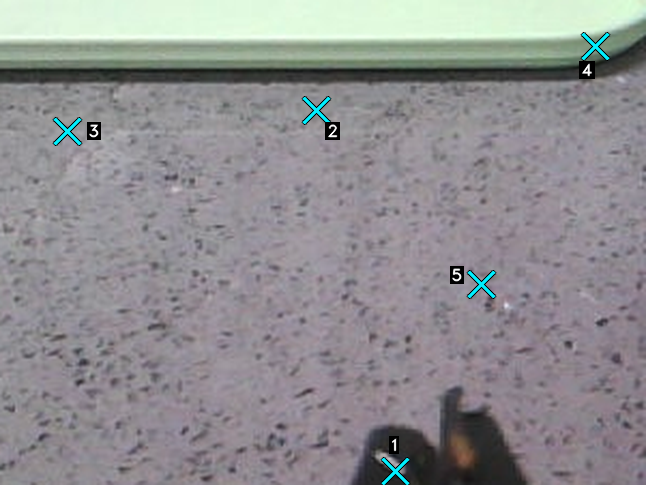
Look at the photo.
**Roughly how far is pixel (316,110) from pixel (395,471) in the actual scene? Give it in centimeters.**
20.7 centimetres.

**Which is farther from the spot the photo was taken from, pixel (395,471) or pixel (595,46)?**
Pixel (595,46).

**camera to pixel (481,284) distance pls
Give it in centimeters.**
22.7 centimetres.

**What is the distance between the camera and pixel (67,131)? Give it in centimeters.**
30.0 centimetres.

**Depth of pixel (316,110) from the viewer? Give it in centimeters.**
29.8 centimetres.

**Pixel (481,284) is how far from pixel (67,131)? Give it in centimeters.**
13.4 centimetres.

